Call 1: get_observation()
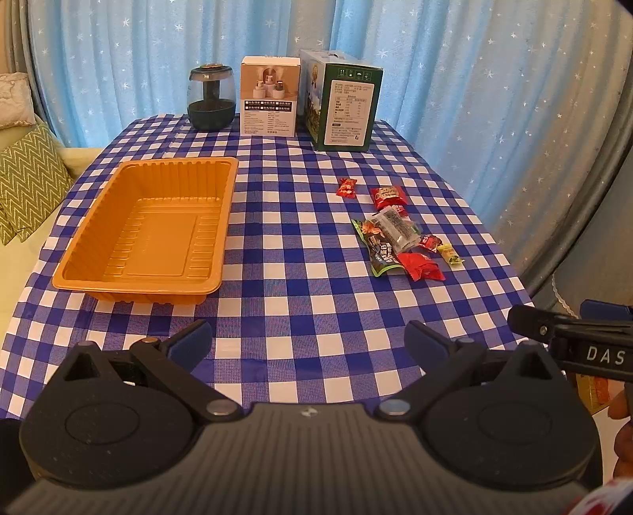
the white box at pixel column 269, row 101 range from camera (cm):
61
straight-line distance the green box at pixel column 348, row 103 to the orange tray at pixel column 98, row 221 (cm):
51
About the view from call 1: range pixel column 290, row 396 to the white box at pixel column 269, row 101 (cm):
60
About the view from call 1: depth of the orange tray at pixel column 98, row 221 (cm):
34
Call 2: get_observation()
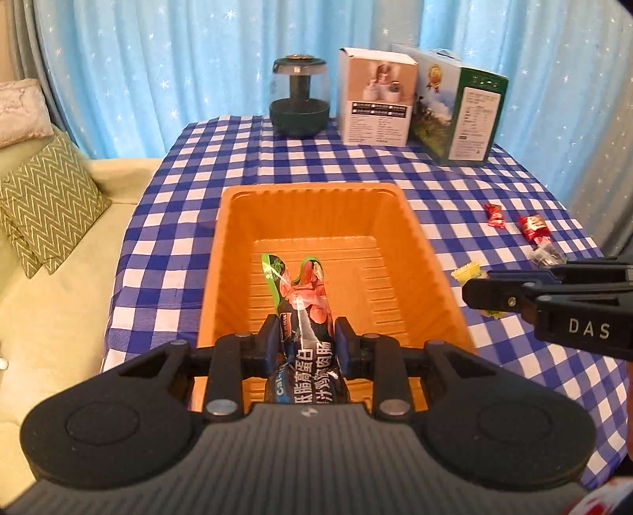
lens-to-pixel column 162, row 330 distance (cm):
27
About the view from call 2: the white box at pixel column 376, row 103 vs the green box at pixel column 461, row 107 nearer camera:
green box
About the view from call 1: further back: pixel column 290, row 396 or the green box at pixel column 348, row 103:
green box at pixel column 348, row 103
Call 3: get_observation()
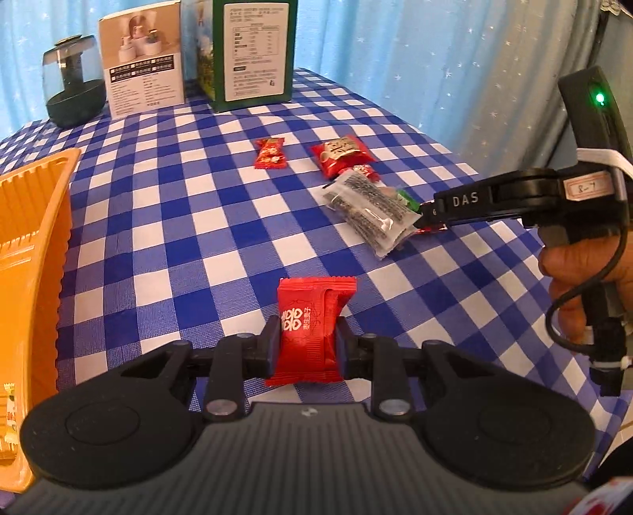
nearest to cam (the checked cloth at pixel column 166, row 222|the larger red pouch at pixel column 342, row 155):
checked cloth
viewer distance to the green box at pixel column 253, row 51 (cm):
34
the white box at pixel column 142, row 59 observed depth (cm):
33
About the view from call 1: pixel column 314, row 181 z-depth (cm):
54
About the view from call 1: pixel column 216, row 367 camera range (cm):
28
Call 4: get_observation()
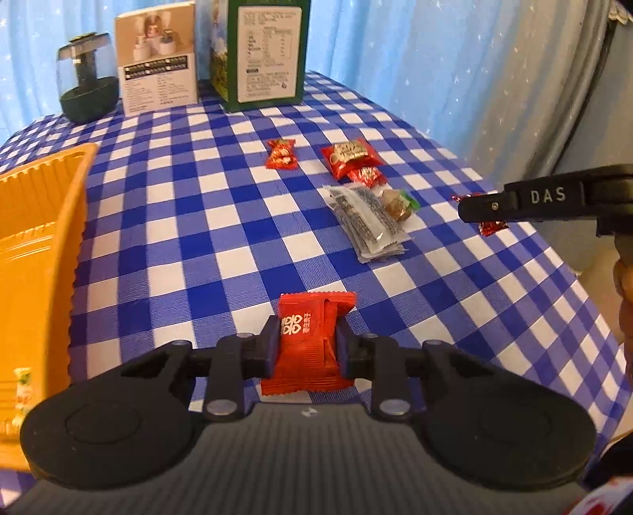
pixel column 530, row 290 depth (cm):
23
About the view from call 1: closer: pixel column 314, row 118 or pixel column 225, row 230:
pixel column 225, row 230
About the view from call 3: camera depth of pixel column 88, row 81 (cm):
35
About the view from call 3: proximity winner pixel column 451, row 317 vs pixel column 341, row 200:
pixel column 451, row 317
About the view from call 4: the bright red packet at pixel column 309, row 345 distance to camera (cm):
13
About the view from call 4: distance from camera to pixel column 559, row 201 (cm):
9
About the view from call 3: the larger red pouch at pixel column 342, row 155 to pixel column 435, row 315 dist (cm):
18
